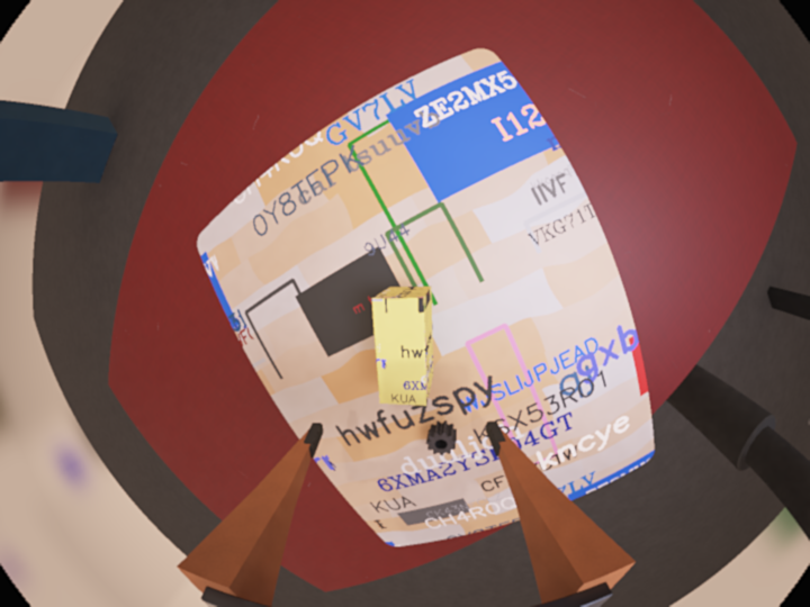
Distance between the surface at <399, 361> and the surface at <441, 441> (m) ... 0.106 m
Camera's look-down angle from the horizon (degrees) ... 75 deg
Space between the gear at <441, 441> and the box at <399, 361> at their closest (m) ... 0.045 m
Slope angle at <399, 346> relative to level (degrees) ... 0 deg
